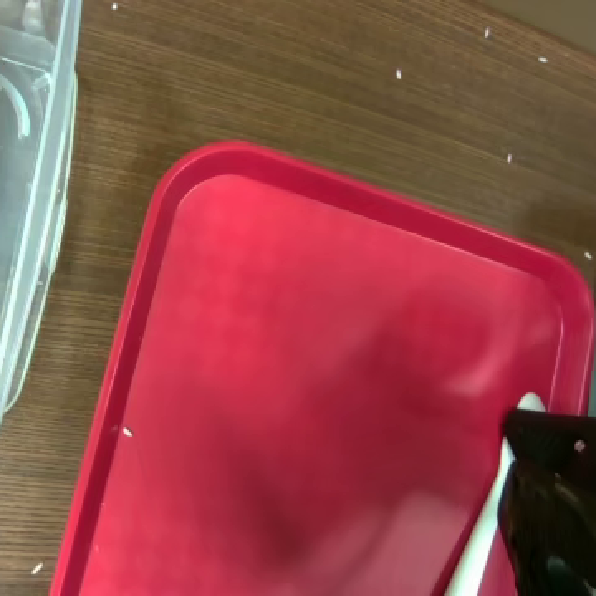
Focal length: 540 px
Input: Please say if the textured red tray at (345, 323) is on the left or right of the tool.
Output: right
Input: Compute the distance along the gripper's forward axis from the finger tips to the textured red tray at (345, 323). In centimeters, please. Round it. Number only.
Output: 20
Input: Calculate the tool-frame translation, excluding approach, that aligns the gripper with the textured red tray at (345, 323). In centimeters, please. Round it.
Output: right by 6; down by 8
